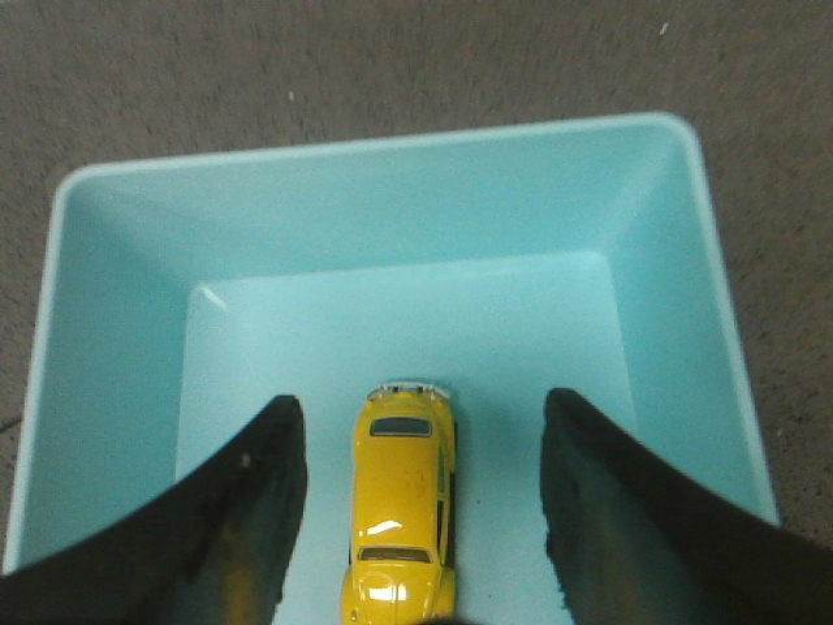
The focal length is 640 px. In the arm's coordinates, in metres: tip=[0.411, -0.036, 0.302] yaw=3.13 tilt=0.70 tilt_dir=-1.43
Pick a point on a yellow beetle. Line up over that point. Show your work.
Yellow beetle: at (400, 514)
Going straight down, the gripper lands at: (449, 490)
Gap right in the image ≈ -0.019 m
Gap up in the image ≈ -0.009 m
Image right, in the arm's axes = (cos(yaw), sin(yaw)) = (cos(3.13), sin(3.13)) = (-1.000, 0.012)
Image up, in the arm's axes = (-sin(yaw), cos(yaw)) = (-0.012, -1.000)
Move = gap right · image right + gap up · image up = -0.019 · (-1.000, 0.012) + (-0.009) · (-0.012, -1.000) = (0.019, 0.009) m
Goal = tip + move = (0.411, -0.036) + (0.019, 0.009) = (0.430, -0.027) m
Length of the move = √(0.019² + 0.009²) = 0.021 m
Lined up before moving (within 0.02 m)? 0.021 ≥ 0.02, so no
